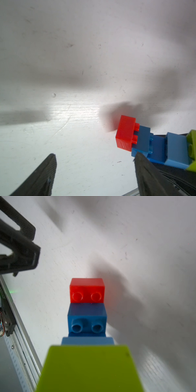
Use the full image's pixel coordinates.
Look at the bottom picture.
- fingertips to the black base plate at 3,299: 0.300 m
